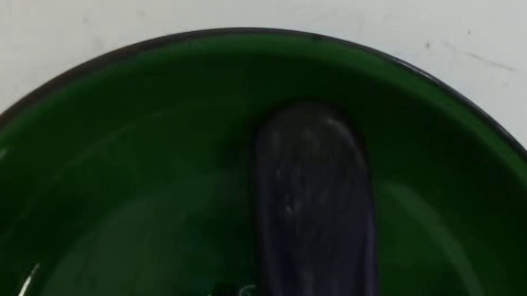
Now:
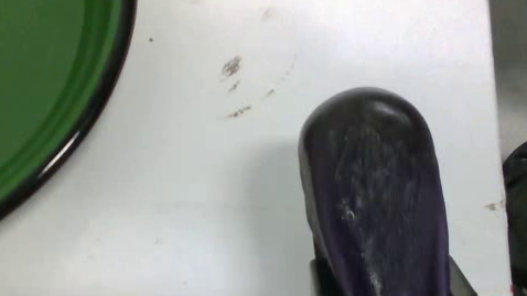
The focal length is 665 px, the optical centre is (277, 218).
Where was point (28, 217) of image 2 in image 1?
out of view
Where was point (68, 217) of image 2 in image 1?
out of view
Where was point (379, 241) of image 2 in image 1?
moved
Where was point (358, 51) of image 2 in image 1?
out of view
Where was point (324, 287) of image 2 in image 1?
moved
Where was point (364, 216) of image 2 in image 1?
moved
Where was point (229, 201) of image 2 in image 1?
out of view
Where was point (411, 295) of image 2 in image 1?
moved
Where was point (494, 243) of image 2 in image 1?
out of view
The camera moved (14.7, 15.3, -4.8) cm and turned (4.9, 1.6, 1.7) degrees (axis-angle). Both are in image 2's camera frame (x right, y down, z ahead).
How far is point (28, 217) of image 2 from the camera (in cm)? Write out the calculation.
Match in image 1: out of view, so can't triangulate
Depth by eye ≈ 24.1 cm
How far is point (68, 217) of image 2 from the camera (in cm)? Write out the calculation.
Match in image 1: out of view, so can't triangulate
Depth by eye ≈ 24.2 cm
